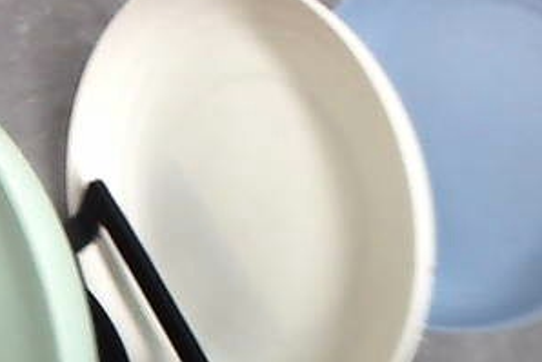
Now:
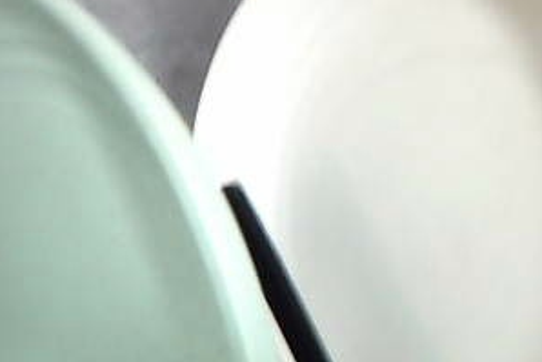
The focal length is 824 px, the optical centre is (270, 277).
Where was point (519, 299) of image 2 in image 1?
[299, 244]
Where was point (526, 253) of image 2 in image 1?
[300, 211]
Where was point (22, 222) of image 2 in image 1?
out of view
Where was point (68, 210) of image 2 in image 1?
out of view
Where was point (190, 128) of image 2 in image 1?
[72, 155]
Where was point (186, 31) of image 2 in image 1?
[67, 81]
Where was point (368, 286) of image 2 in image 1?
[205, 254]
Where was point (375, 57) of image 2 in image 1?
[194, 85]
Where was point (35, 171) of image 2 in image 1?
out of view
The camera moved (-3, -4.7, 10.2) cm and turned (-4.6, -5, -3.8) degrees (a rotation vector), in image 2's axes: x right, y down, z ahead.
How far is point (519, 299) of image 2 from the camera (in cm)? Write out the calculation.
Match in image 1: (299, 244)
Lens distortion: small
With the camera's turn undone = (299, 244) rotated by (4.6, 5, 3.8) degrees = (376, 181)
Parallax in x = 376 - 519 = -143 px
Pixels from centre = 376 - 270 = 106 px
Depth = (focal length · move right - pixels from centre · move ahead) / parallax = (824 · (-3) - 106 · 10.2) / (-143) = (-2472 - 1081.2) / (-143) = -3553.2 / (-143) = 24.8 cm
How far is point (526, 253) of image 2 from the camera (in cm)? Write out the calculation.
Match in image 1: (300, 211)
Lens distortion: small
With the camera's turn undone = (300, 211) rotated by (4.6, 5, 3.8) degrees = (380, 148)
Parallax in x = 380 - 526 = -146 px
Pixels from centre = 380 - 270 = 110 px
Depth = (focal length · move right - pixels from centre · move ahead) / parallax = (824 · (-3) - 110 · 10.2) / (-146) = (-2472 - 1122) / (-146) = -3594 / (-146) = 24.6 cm
